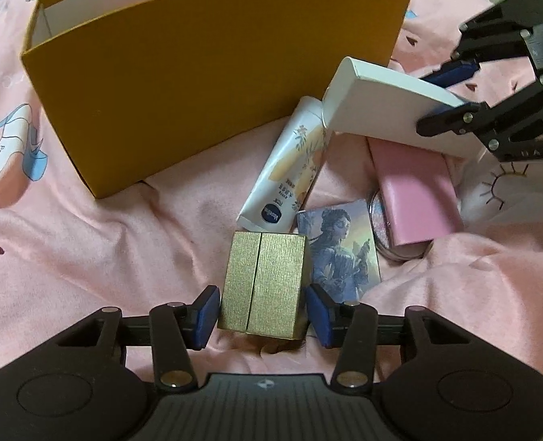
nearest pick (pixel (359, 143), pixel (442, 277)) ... pixel (442, 277)
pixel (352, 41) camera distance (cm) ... 20.3
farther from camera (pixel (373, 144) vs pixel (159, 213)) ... pixel (373, 144)
